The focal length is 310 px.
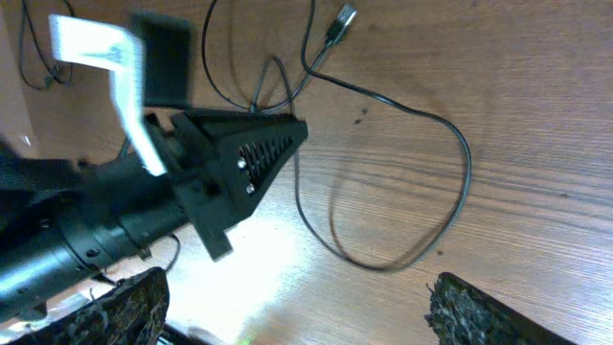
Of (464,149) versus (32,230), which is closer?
(32,230)

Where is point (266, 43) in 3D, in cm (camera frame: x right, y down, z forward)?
(-3.7, -12.9, 31.1)

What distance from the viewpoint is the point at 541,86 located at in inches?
8.09

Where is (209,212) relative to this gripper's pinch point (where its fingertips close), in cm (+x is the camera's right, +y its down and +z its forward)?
(-5.0, -1.3, 7.0)

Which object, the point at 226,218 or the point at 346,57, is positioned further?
the point at 346,57

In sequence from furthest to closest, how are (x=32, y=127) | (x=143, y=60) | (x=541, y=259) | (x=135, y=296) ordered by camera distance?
1. (x=32, y=127)
2. (x=541, y=259)
3. (x=143, y=60)
4. (x=135, y=296)

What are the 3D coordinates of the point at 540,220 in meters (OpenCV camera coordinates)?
(0.171, 0.036, 0.223)

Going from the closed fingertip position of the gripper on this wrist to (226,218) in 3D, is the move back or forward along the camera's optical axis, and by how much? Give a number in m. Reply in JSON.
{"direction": "forward", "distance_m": 0.084}

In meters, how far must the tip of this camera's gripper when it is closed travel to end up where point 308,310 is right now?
0.297

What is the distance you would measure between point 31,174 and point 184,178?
71mm

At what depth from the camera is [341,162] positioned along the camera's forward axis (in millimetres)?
297

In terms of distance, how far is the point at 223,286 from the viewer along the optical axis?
440 millimetres

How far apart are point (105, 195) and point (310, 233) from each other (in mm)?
213

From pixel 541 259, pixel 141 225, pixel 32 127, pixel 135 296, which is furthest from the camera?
pixel 32 127

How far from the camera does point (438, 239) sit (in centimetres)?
26.5

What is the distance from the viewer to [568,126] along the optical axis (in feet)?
0.666

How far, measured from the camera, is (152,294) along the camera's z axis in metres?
0.085

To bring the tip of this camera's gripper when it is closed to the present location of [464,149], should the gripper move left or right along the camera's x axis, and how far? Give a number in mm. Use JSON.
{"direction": "right", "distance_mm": 124}

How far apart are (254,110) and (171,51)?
19.2cm

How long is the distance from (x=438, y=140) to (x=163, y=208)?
0.672ft

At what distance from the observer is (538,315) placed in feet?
0.779

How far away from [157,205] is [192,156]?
0.114ft

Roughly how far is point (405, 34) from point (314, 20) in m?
0.084

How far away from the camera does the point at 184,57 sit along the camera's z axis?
0.149m

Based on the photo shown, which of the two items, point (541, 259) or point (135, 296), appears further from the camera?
point (541, 259)

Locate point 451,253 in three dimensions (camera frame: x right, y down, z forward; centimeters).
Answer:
(12.5, 6.9, 26.2)

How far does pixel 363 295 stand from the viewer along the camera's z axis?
319mm
